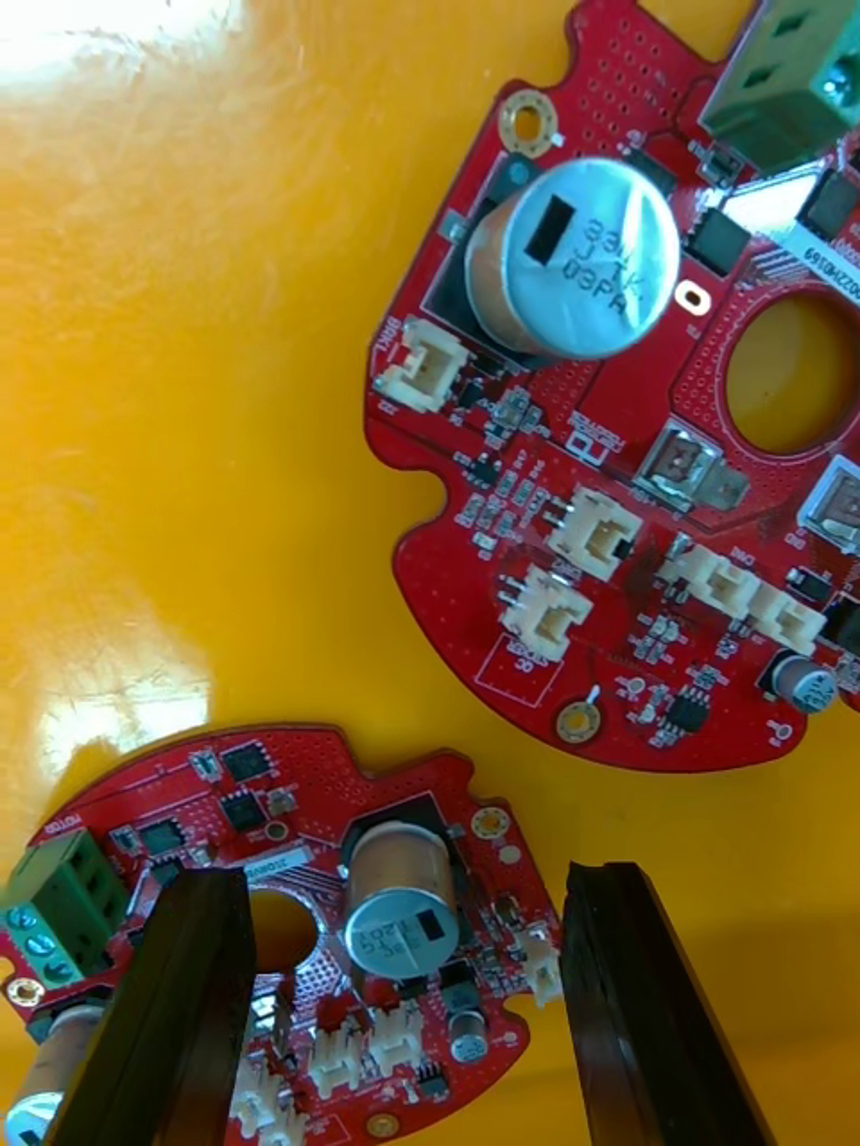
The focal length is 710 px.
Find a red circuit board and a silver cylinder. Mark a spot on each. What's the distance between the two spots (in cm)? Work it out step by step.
Red circuit board: at (622, 81), depth ≈ 7.0 cm
Silver cylinder: at (577, 256), depth ≈ 5.8 cm
Gap in the image plane ≈ 2.4 cm
Depth gap = 7.0 − 5.8 = 1.2 cm
Distance = √(gap in the image plane² + depth gap²) = √(2.4² + 1.2²) = 2.7 cm
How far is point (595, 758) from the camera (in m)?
0.094
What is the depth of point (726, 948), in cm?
14.1
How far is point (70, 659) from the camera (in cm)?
9.8
